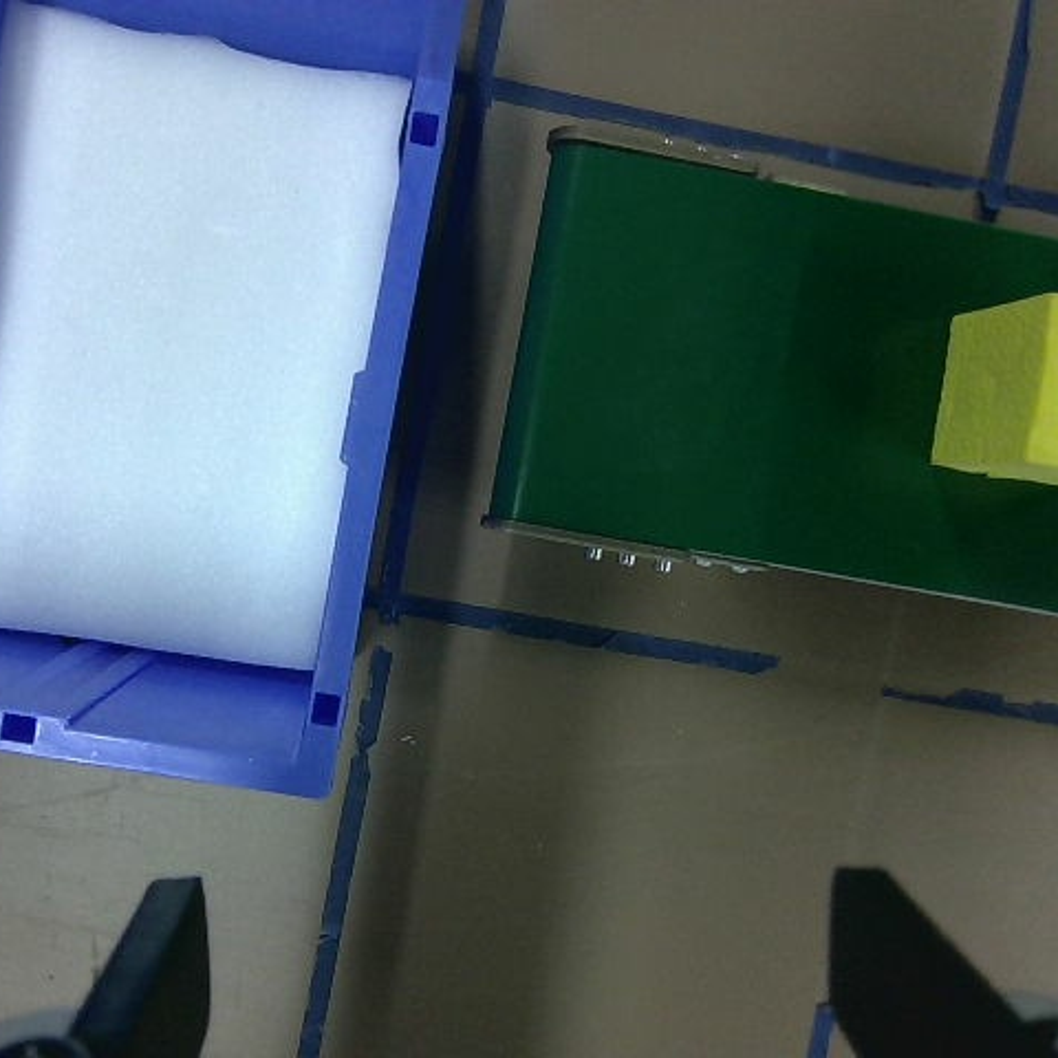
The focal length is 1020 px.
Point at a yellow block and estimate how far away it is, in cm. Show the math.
Position in the image: (1034, 402)
Edge pixels: (1031, 298), (1031, 479)
Size in the image = 479 − 298 = 181 px
True size ≈ 6.2 cm
Depth = focal length × true size / size in the image = 1020 × 6.2 / 181 = 34.9 cm
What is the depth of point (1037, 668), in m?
0.472
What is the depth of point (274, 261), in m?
0.418
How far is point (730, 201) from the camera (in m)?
0.388
